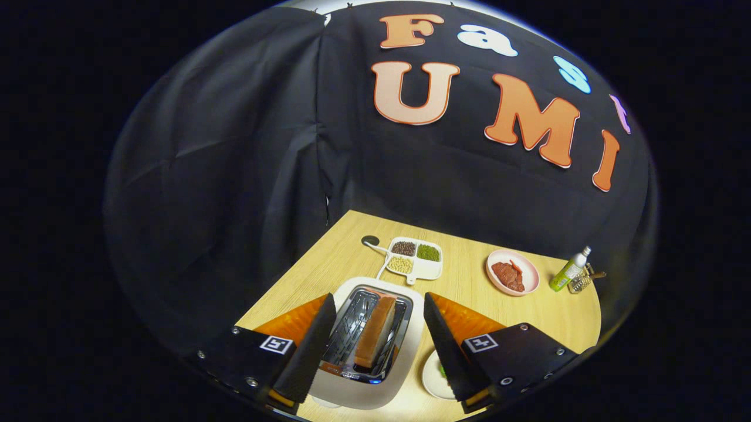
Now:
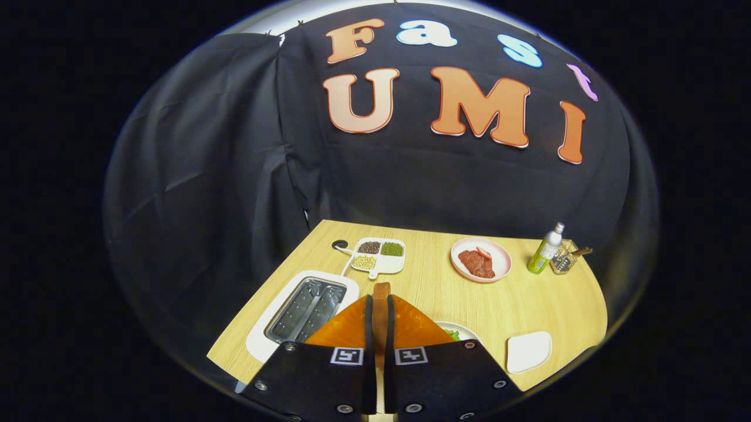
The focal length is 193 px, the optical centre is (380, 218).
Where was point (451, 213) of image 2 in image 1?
[484, 221]
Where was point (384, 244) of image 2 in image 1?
[419, 246]
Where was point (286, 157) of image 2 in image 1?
[317, 138]
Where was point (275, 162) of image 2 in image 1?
[304, 141]
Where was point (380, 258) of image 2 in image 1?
[417, 261]
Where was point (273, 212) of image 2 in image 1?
[293, 195]
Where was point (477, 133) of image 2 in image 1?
[528, 147]
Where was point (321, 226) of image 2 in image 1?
[348, 217]
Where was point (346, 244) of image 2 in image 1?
[377, 241]
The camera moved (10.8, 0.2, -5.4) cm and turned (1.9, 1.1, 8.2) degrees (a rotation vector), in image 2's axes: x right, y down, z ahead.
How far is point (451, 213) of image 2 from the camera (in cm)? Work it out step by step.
In image 1: (484, 221)
Lens distortion: too large to triangulate
Depth ≈ 75.1 cm
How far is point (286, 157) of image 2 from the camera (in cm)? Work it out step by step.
In image 1: (317, 138)
Lens distortion: too large to triangulate
Depth ≈ 81.5 cm
